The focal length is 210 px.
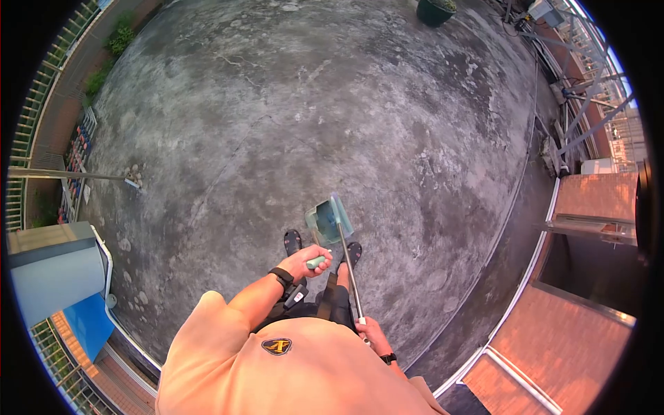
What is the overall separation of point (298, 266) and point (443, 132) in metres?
1.32

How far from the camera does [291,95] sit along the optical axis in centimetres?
116.7

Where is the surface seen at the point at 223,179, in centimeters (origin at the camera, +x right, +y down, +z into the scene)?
(-64.5, -19.7, 117.7)

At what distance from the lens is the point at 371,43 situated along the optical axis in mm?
1161

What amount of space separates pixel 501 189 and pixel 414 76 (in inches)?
43.05

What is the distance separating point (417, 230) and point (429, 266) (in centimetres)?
27.5

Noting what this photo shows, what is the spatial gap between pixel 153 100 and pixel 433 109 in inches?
84.23

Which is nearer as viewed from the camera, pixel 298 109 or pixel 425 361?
pixel 298 109

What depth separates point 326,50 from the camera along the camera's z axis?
45.09 inches

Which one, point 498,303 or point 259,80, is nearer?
point 259,80

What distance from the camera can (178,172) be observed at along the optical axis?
1.12 meters

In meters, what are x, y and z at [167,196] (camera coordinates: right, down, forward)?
(-1.086, -0.102, 1.125)

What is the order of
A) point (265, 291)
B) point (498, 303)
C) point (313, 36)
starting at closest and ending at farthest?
1. point (265, 291)
2. point (313, 36)
3. point (498, 303)

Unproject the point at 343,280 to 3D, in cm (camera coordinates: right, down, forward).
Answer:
(6.9, 33.0, 97.1)

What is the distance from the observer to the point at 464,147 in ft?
4.08

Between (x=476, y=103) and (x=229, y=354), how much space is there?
1.94 m

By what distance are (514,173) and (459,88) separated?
0.83 m

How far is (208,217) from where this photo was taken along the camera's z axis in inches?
46.26

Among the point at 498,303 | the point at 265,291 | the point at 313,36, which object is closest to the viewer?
the point at 265,291

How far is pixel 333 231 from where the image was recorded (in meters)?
1.21

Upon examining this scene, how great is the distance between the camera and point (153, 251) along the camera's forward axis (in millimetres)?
1127

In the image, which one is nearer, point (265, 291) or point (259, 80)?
point (265, 291)

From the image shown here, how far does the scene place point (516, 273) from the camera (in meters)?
1.33
